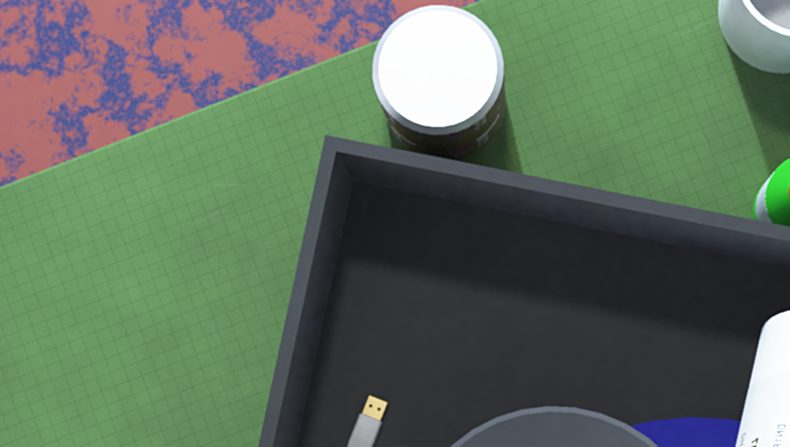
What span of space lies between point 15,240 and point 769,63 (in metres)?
0.471

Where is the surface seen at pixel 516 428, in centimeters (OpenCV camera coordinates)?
(6.8, 11.4, 115.0)

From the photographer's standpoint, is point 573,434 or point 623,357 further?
point 623,357

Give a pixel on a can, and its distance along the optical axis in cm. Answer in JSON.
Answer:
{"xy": [441, 82], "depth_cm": 115.5}

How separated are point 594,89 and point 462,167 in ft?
0.517

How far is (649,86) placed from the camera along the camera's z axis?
1.259 metres

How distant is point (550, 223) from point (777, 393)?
20.3cm

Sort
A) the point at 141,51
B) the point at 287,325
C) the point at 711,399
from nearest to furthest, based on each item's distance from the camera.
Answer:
the point at 287,325, the point at 711,399, the point at 141,51

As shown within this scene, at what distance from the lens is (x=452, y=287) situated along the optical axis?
1248 millimetres

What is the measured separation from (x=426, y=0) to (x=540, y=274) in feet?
3.163

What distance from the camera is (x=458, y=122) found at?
3.780 ft

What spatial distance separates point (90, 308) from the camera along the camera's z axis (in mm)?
1264

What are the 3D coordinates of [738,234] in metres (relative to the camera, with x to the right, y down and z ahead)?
(0.189, 0.006, 1.136)

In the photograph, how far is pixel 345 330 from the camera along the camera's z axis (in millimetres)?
1249

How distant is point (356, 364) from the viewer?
124.6 cm

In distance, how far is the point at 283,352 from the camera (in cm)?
113.2

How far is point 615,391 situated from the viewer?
4.049 ft
